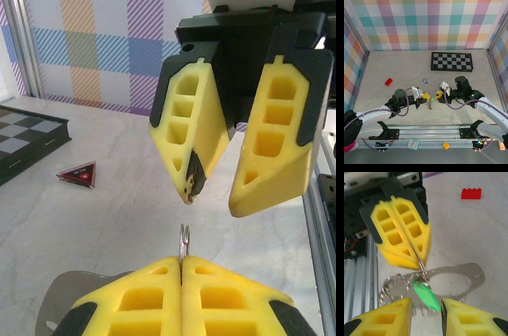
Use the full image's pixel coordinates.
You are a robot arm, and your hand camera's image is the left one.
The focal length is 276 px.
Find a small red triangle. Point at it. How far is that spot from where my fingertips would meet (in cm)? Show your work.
Where the fingertips would meet: pixel (181, 273), depth ~ 9.3 cm
Small red triangle: pixel (79, 174), depth ~ 43.8 cm
Forward = object depth - fingertip depth = 43.8 - 9.3 = 34.5 cm
Right of the fingertips ~ -16.0 cm
Down from the fingertips ~ -2.6 cm
Total distance = sqrt(forward**2 + right**2 + down**2) = sqrt(34.5**2 + (-16.0)**2 + (-2.6)**2) = 38.1 cm
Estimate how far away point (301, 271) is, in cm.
31.7
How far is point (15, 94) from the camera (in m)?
0.75
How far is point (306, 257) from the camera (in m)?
0.34
